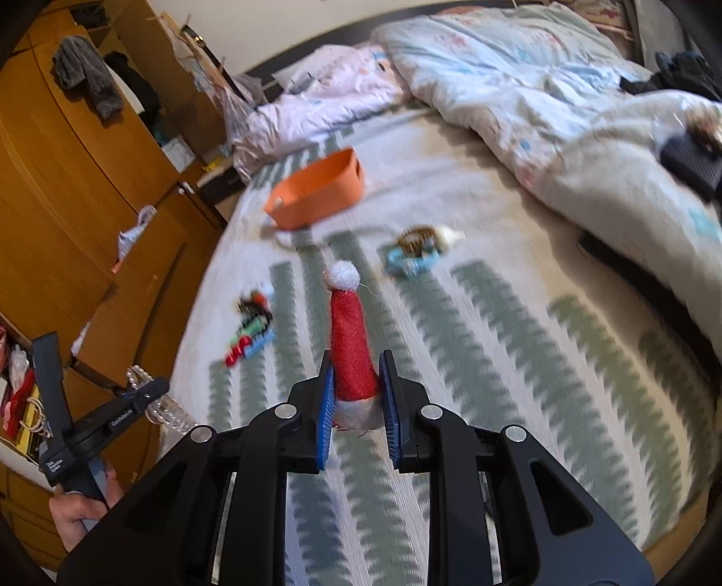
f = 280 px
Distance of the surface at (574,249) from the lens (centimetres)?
About 26.9 centimetres.
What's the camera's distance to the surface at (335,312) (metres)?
About 0.113 metres.
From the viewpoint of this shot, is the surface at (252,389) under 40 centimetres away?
Yep.
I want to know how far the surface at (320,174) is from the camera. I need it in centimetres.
About 57.2 centimetres.
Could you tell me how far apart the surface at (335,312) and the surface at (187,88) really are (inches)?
About 76.2 inches.
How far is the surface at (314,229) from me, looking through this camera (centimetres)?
About 49.5 centimetres.
